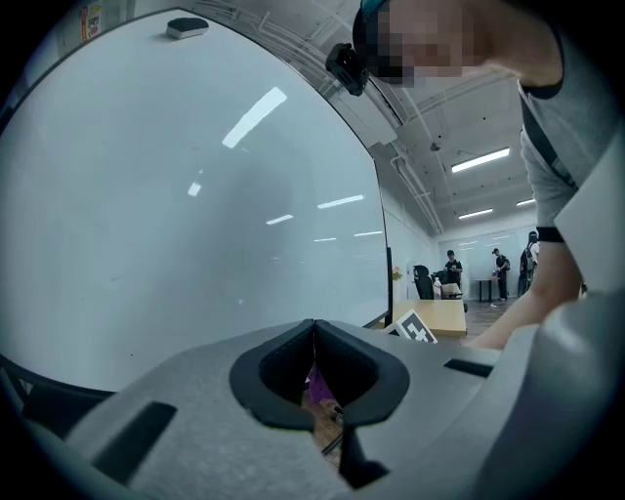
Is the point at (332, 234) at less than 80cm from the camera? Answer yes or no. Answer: yes
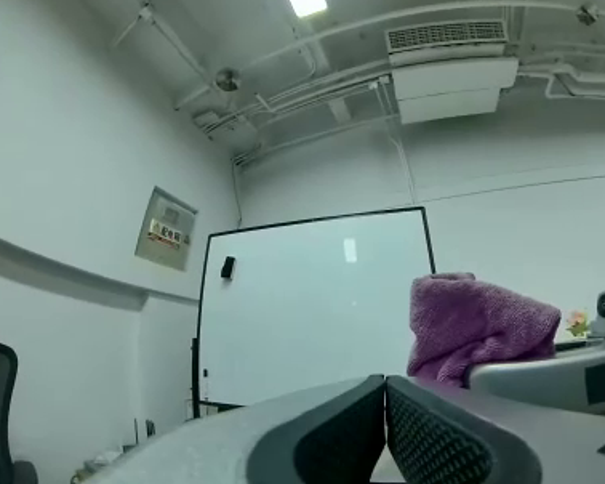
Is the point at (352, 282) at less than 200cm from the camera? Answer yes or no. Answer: yes
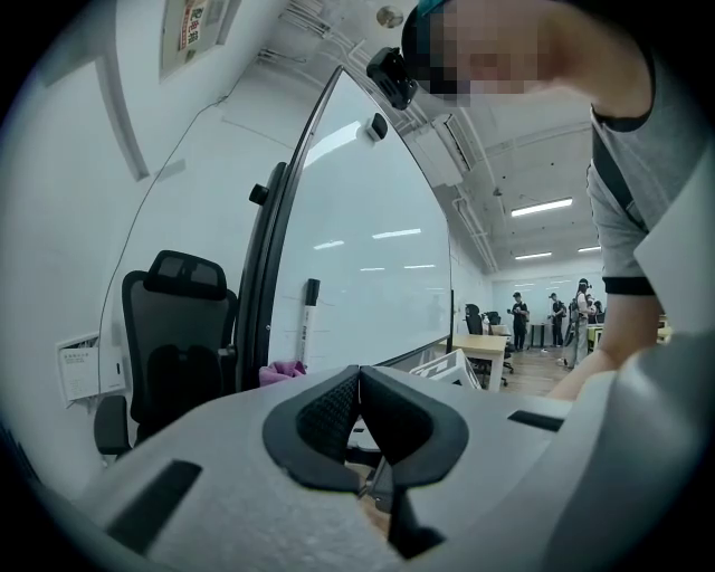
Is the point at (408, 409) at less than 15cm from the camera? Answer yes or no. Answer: yes
